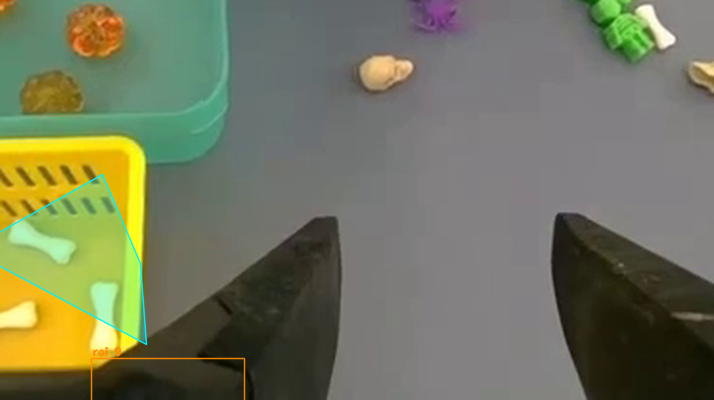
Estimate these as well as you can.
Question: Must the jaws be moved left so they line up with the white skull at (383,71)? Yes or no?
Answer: Yes

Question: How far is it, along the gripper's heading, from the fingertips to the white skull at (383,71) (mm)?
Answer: 174

